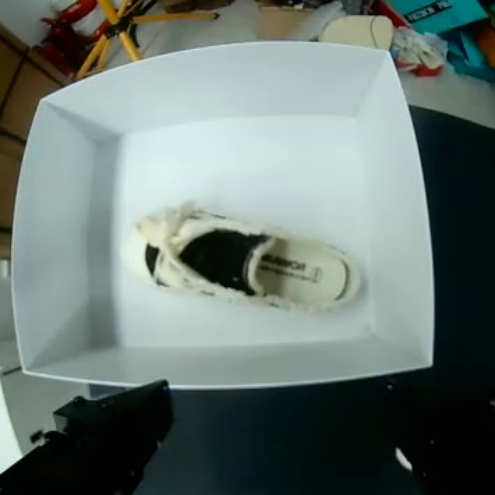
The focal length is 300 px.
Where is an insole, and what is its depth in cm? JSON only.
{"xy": [297, 272], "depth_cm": 31.7}
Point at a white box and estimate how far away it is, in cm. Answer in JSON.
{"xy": [287, 135], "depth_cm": 34.0}
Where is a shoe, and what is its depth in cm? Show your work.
Position in the image: (186, 248)
Endpoints: (231, 300), (253, 226)
Apparent span = sqrt((253 - 231)^2 + (300 - 226)^2) = 77 px
Real span: about 7.4 cm
Distance = focal length * real span / apparent span = 300 * 7.4 / 77 = 28.8 cm
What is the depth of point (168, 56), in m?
0.206
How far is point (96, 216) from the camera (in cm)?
33.8
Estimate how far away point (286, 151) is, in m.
0.341
